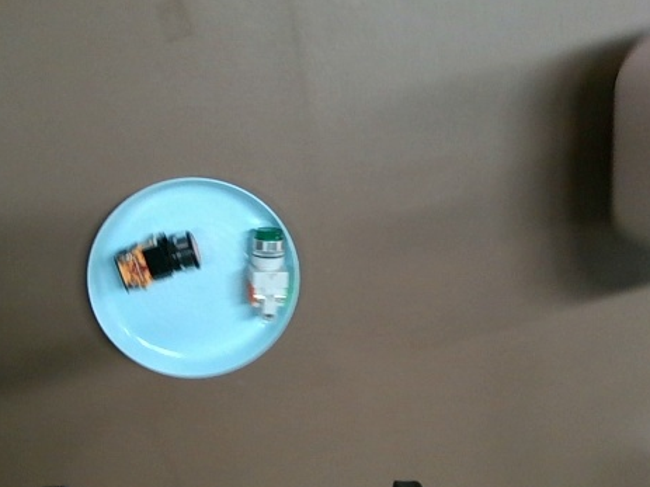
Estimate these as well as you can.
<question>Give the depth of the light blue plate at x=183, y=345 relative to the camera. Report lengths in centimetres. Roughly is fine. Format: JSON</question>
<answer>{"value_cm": 52}</answer>
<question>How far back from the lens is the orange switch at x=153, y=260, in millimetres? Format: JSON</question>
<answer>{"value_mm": 467}</answer>
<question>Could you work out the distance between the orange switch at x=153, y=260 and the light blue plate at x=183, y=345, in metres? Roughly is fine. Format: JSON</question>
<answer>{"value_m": 0.09}</answer>
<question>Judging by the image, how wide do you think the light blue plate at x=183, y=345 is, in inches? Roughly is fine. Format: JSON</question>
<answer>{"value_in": 7}</answer>
